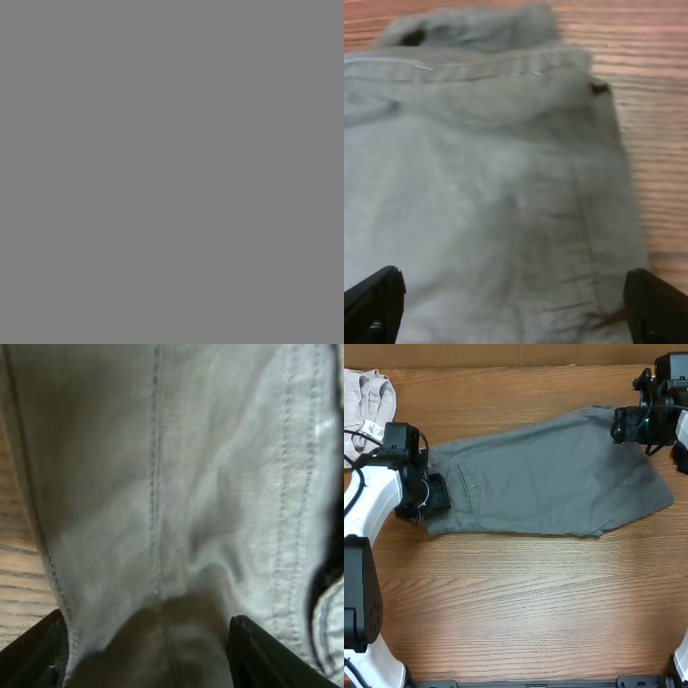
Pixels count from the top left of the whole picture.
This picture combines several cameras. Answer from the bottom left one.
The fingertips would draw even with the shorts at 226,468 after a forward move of 3.2 cm.
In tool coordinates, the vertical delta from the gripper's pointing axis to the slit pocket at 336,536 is 1.4 cm up.
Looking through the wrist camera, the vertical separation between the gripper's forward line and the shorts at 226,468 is 4.0 cm up.
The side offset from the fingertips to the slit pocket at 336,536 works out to 7.1 cm to the right.
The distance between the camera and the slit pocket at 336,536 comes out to 11.7 cm.
